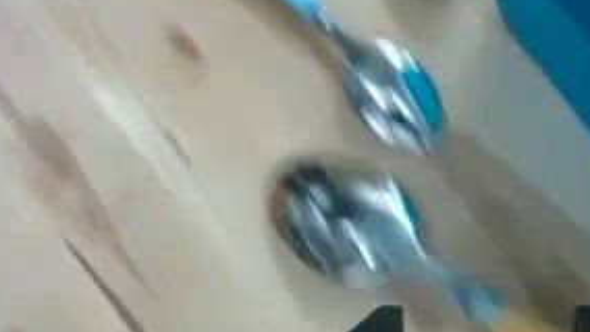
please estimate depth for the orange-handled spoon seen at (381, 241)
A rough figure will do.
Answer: Approximately 229 millimetres.
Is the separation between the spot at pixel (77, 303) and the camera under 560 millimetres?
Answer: Yes.
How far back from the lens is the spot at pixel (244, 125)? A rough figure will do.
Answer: Approximately 270 millimetres.
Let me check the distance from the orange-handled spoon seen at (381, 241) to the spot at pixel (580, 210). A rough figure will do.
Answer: Approximately 70 millimetres.
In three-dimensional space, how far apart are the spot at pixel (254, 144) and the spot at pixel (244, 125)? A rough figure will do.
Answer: Approximately 9 millimetres.
